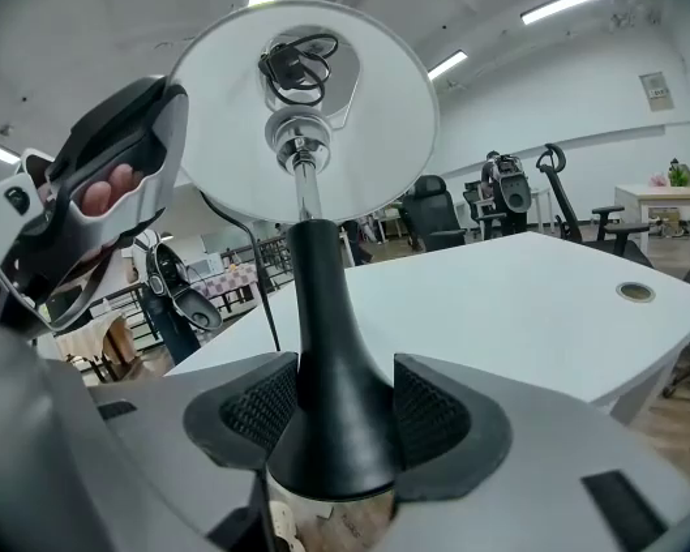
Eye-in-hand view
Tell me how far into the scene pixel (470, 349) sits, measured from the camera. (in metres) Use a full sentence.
The scene depth at pixel (470, 349) is 0.22 metres.
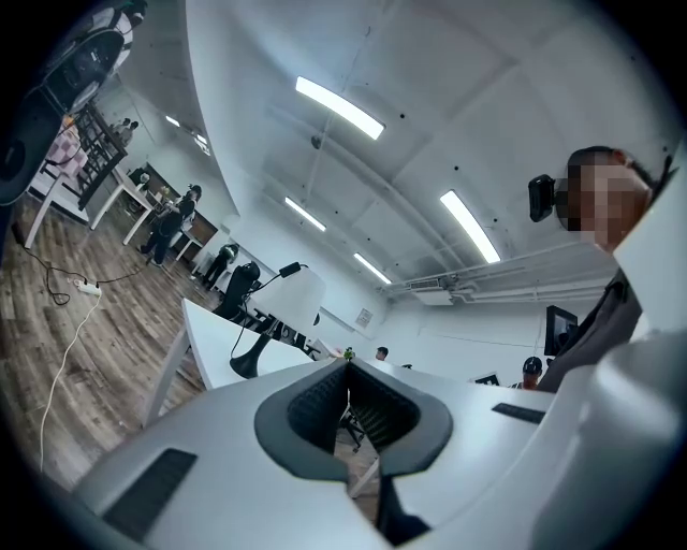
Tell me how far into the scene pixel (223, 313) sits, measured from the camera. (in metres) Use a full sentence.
The scene depth at pixel (223, 313) is 1.34 metres.
